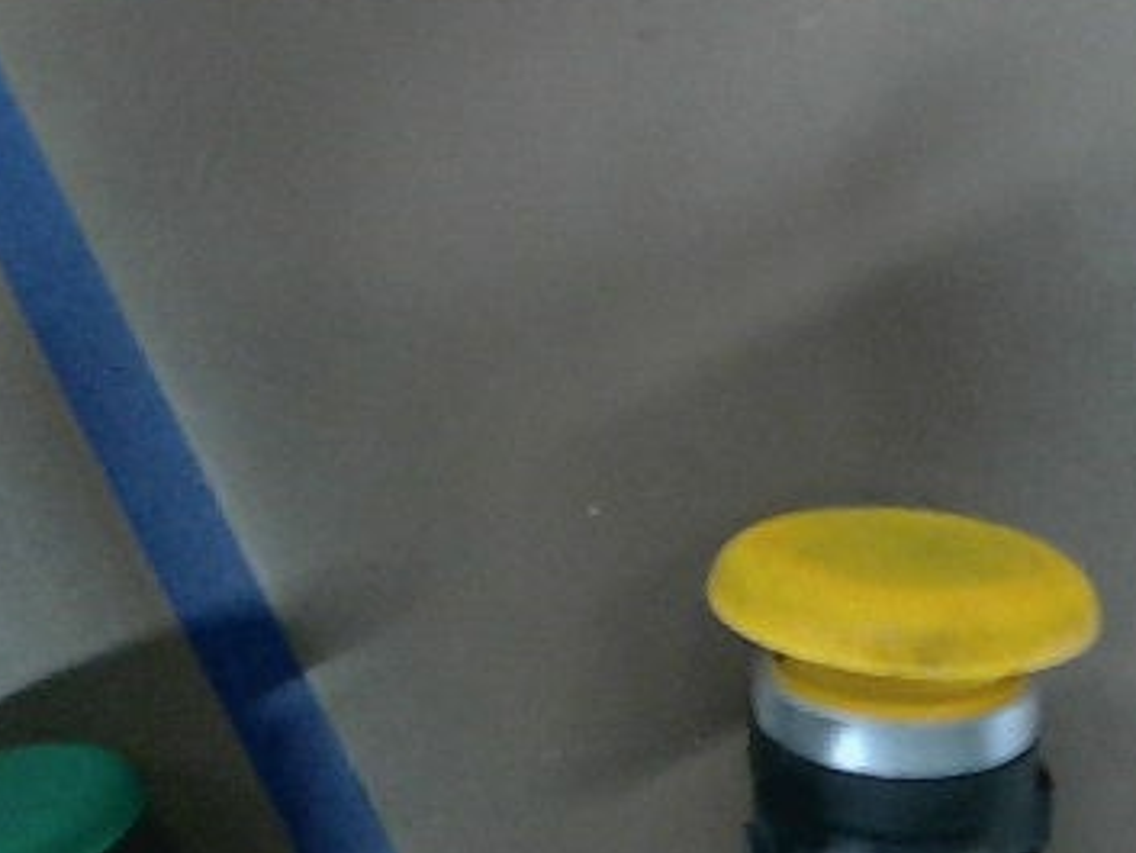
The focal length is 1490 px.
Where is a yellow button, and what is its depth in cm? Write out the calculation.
Position in the image: (954, 603)
Opposite edges: (708, 589), (1097, 615)
Apparent size = √((1097 − 708)² + (615 − 589)²) = 390 px
Actual size ≈ 3.9 cm
Distance from the camera = focal length × actual size ÷ apparent size = 1490 × 3.9 ÷ 390 = 14.9 cm
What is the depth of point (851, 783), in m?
0.148
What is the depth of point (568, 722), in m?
0.176
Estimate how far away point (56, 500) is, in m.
0.171
